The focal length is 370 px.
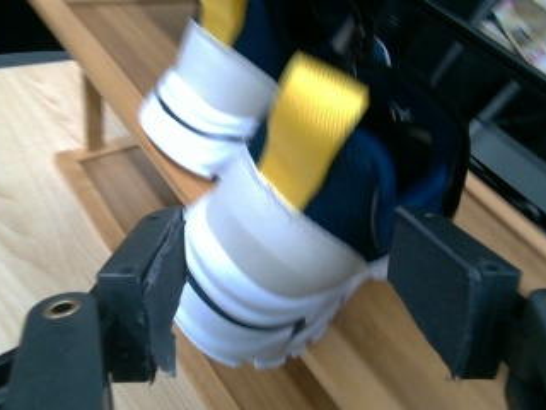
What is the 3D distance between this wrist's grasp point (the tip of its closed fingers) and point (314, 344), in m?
0.089

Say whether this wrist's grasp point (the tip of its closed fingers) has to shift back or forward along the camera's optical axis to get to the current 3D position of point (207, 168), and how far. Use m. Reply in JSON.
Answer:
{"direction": "forward", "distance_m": 0.095}

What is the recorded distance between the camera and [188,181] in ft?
0.691

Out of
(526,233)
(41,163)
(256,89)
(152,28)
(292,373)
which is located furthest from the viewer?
(41,163)

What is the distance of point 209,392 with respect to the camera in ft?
1.044

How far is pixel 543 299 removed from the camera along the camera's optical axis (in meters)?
0.066

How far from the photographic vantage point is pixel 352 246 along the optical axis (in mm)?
148

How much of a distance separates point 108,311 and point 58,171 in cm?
40.4

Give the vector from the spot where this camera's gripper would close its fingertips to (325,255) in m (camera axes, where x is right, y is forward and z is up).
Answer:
(0.017, 0.035, -0.011)

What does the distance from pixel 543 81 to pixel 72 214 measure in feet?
3.582

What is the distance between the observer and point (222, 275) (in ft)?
0.511

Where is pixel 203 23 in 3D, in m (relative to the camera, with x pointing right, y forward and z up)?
(-0.037, 0.194, 0.096)

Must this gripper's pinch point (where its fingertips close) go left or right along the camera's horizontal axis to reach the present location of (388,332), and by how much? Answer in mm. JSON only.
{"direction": "right", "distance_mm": 57}

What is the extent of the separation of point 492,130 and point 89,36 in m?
1.540

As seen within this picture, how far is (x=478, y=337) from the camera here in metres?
0.072

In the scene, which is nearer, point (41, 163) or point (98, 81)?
point (98, 81)

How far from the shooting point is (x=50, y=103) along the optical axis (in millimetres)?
464

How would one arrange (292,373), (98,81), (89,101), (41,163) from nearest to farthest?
(98,81) → (292,373) → (89,101) → (41,163)

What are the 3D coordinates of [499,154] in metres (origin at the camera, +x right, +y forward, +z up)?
(0.876, 1.471, 0.195)

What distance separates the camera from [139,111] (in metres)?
0.239

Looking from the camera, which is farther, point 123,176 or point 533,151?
point 533,151

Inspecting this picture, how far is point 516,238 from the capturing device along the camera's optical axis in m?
0.290

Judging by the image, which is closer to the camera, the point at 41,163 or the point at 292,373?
the point at 292,373

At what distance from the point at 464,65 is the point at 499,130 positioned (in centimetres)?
33.0

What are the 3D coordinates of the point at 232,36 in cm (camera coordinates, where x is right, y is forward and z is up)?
(-2.0, 18.5, 8.5)

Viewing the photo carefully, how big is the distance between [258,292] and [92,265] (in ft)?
0.864

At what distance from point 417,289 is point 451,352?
0.053 ft
